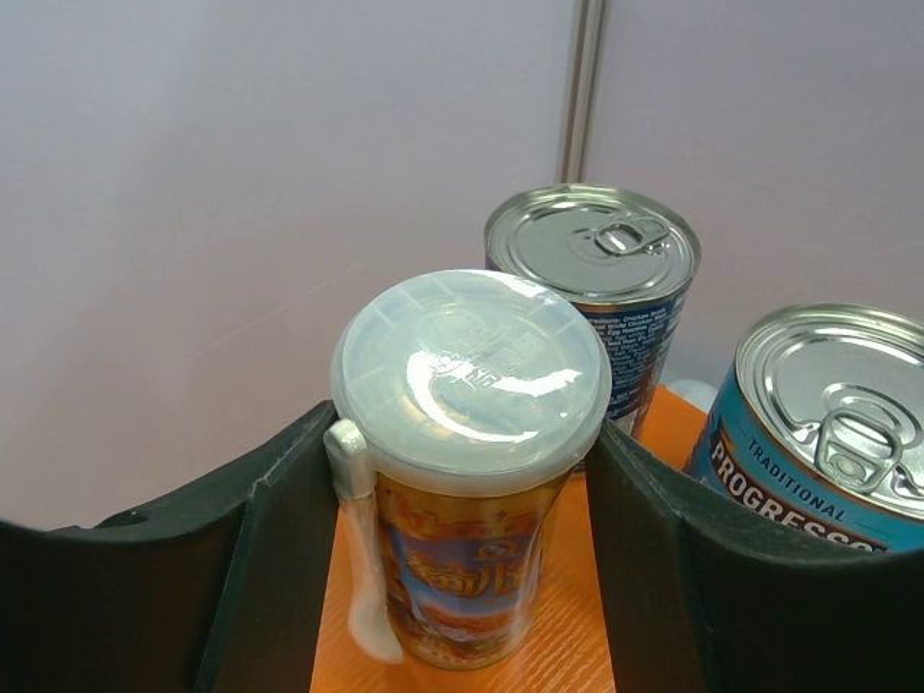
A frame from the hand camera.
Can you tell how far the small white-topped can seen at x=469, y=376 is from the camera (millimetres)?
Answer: 129 millimetres
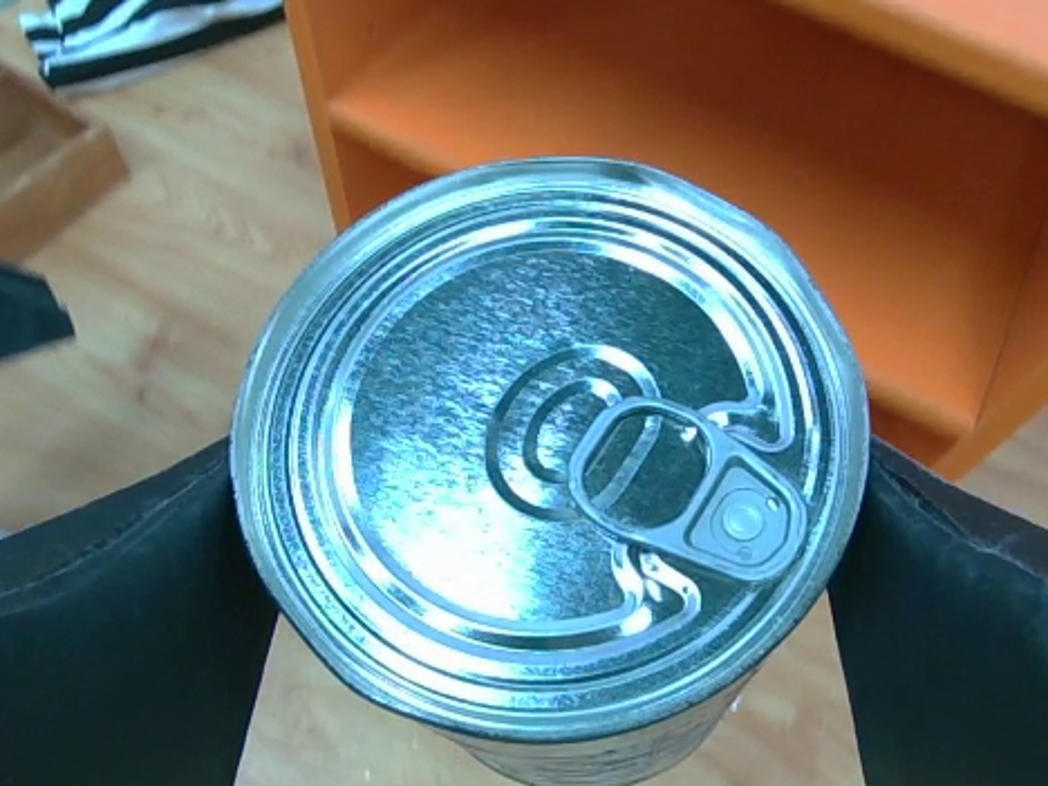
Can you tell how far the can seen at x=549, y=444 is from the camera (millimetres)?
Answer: 111 millimetres
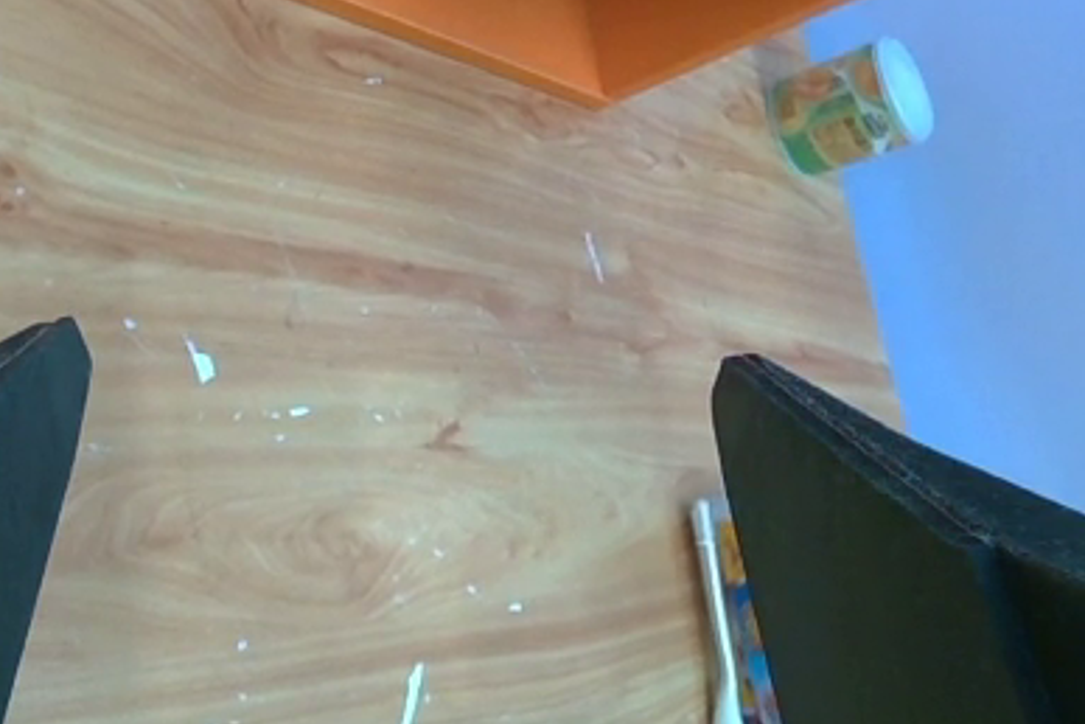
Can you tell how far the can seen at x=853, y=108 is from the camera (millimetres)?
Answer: 740 millimetres
